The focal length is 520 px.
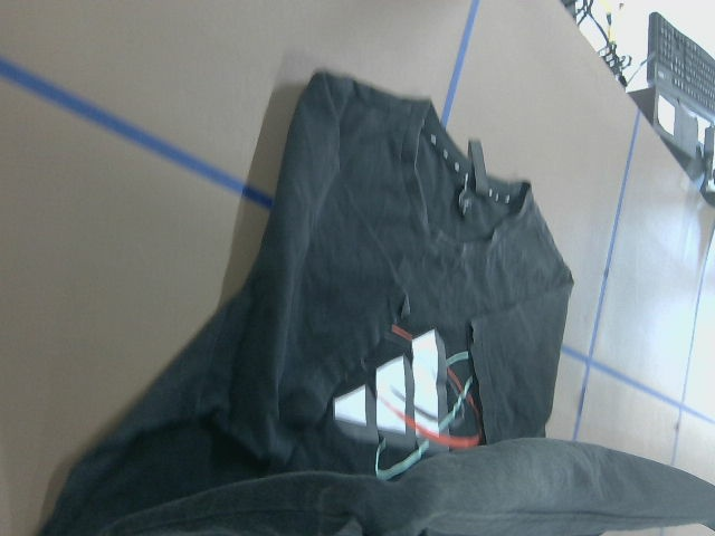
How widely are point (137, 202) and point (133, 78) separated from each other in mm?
78

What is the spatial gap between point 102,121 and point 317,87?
0.537 ft

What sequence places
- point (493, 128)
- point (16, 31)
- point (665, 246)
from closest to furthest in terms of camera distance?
point (16, 31), point (493, 128), point (665, 246)

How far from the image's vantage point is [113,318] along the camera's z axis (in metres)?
0.325

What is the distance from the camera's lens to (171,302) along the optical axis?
1.139 ft

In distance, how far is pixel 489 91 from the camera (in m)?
0.565

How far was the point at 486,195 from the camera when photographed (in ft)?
1.854

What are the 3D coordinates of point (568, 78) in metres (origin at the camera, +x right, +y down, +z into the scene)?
(0.271, -0.249, 0.671)

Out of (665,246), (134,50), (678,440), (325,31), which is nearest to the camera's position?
(134,50)

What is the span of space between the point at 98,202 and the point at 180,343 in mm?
105

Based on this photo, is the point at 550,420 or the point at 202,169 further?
the point at 550,420

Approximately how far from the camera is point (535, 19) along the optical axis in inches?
24.21

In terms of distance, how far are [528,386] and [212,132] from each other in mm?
468

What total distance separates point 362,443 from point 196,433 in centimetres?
15.9

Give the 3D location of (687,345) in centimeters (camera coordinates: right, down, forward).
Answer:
(63.2, 14.3, 99.4)

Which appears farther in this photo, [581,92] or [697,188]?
[697,188]

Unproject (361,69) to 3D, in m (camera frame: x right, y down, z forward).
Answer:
(0.003, -0.174, 0.448)

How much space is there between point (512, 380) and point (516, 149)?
10.56 inches

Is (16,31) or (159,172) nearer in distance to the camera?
(16,31)

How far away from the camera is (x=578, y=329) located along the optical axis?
0.713 meters

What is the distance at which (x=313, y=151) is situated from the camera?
1.340ft

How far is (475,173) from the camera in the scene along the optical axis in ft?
1.797

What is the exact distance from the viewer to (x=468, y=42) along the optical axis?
1.767 ft
